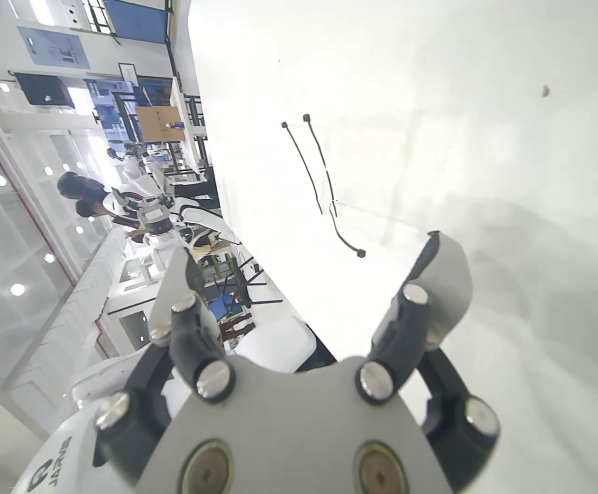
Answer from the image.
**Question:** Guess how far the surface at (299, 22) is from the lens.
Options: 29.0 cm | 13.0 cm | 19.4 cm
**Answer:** 19.4 cm

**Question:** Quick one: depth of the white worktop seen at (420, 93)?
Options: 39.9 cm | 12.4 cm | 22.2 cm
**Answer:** 12.4 cm

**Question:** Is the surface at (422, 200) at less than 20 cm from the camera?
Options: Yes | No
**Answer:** Yes

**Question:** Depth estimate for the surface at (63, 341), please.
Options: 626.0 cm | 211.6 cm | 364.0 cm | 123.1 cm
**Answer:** 364.0 cm

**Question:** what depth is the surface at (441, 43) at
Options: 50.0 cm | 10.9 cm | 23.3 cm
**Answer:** 10.9 cm

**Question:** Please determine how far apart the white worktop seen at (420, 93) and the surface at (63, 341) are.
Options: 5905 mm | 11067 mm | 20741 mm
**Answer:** 5905 mm

